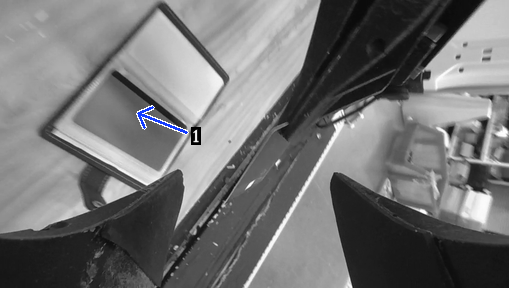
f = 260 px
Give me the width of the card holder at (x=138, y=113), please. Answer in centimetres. ~9.7 centimeters.
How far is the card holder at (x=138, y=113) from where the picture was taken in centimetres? ~23.3 centimeters.
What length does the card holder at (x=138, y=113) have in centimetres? ~15.3 centimeters.
